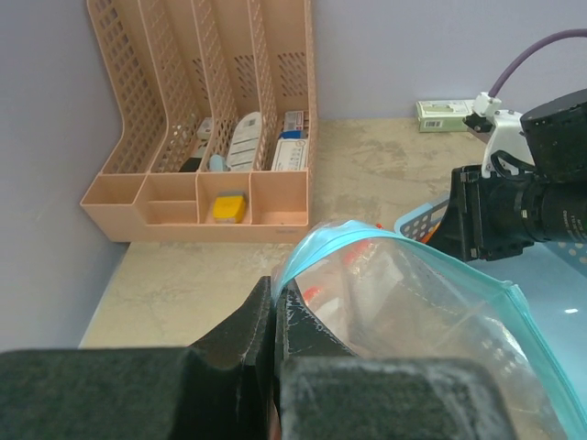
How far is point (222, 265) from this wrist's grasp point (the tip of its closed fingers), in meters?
0.391

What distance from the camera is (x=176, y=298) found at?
0.496m

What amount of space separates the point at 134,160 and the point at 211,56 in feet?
0.739

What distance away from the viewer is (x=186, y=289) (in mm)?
504

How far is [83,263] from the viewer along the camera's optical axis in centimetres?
52.5

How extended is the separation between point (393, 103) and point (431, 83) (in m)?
0.077

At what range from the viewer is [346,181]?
609mm

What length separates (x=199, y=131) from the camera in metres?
0.706

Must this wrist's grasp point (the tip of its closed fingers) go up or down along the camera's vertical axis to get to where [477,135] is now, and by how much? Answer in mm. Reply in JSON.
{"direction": "up", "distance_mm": 116}

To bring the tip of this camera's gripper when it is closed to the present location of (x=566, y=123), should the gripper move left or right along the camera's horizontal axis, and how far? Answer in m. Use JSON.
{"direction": "right", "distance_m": 0.204}

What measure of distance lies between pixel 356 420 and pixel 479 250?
1.241 ft

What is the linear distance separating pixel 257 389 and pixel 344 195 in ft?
1.775

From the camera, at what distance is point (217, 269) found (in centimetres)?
52.1

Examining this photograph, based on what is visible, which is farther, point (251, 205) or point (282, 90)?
point (282, 90)

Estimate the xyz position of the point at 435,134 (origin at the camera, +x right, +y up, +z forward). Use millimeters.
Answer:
(256, 166, 664)

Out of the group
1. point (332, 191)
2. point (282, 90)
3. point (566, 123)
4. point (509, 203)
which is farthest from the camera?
point (282, 90)

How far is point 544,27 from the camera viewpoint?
0.570 metres

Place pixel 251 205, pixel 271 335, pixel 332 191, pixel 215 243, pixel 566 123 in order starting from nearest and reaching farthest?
1. pixel 271 335
2. pixel 566 123
3. pixel 251 205
4. pixel 215 243
5. pixel 332 191

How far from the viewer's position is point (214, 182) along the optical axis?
20.91 inches

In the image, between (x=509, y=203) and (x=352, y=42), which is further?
(x=352, y=42)

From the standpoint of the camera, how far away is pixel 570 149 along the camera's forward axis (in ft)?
0.863

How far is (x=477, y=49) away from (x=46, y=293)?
760 millimetres

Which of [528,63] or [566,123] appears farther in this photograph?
[528,63]

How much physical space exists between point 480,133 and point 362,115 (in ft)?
1.267

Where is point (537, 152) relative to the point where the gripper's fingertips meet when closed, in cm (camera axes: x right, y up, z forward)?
(20.0, 8.1, 13.5)

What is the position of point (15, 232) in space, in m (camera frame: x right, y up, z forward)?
(-0.334, -0.011, 0.416)

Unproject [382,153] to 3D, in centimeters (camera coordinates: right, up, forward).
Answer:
(15.2, 12.6, 64.5)
